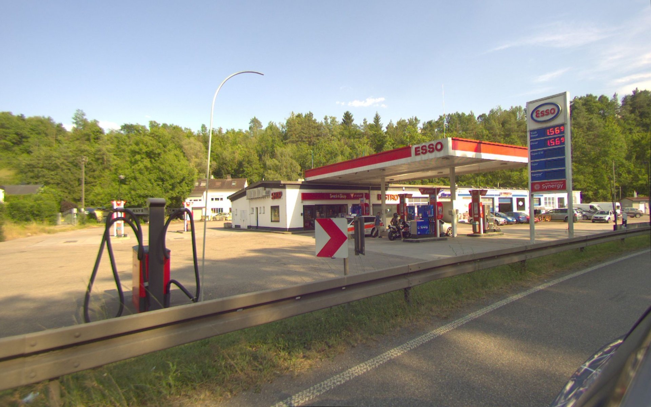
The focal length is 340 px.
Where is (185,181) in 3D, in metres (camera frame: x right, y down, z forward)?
(-27.62, -3.61, 68.71)

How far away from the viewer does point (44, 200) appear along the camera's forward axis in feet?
178

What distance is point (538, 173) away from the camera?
16.5 meters

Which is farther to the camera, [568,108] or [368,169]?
[368,169]

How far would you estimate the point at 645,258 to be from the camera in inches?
358

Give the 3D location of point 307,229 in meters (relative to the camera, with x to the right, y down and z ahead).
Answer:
(-1.27, 2.57, 29.83)

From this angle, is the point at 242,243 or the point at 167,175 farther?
the point at 167,175

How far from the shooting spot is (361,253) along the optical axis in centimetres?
1493

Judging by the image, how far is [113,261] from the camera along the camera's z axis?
5506 millimetres

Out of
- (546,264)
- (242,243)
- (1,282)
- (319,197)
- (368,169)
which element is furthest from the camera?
(319,197)

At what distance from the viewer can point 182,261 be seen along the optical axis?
1348 cm

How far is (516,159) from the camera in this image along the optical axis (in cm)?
2048

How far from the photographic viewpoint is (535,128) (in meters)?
16.6

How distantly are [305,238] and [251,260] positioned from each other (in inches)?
377

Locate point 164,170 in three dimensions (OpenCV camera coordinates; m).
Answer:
(-26.82, -4.74, 57.77)

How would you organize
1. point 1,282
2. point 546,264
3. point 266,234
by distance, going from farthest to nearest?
point 266,234 → point 1,282 → point 546,264

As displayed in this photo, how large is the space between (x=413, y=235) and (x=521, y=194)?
37.4 meters

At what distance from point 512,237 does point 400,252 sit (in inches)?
447

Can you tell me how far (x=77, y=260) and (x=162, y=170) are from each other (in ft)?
157

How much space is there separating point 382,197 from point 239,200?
18431 mm

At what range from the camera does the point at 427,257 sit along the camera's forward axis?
13248mm

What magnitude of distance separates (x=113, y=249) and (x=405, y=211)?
26364mm

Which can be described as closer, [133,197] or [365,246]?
[365,246]
